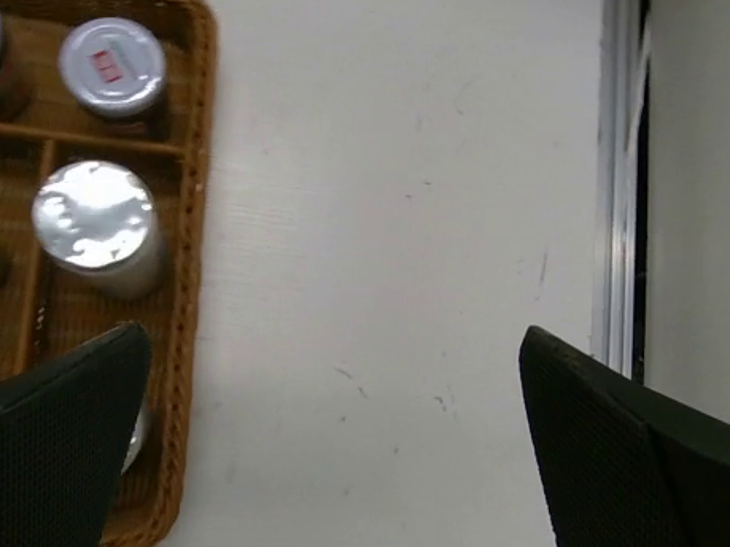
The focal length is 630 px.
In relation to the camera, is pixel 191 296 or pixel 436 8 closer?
pixel 191 296

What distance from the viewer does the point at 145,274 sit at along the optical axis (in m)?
0.387

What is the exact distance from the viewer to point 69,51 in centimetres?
37.8

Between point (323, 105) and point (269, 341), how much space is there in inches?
8.05

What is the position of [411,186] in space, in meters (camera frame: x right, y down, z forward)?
(0.040, -0.076, 0.544)

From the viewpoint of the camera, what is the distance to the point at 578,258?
58.3cm

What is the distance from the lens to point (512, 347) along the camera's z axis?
55.1 cm

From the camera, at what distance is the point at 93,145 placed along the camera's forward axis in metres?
0.416

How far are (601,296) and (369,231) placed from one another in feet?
0.771

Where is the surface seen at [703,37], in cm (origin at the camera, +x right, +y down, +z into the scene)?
(34.8, -24.3, 63.5)

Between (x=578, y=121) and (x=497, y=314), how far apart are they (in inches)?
8.33

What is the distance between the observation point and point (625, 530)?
9.1cm

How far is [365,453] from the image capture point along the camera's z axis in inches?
19.69

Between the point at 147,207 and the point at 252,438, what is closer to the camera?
the point at 147,207

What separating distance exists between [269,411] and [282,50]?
30.0 centimetres

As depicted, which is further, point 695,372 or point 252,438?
point 695,372

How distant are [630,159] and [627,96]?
0.071 m

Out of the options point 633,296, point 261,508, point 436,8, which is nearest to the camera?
point 261,508

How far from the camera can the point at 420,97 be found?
0.558 m

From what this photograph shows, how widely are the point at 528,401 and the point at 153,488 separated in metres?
0.354

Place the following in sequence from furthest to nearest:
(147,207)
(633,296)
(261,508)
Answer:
(633,296) > (261,508) > (147,207)

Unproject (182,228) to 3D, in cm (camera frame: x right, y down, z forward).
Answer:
(-12.6, -3.1, 42.6)

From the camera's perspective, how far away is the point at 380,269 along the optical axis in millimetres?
526
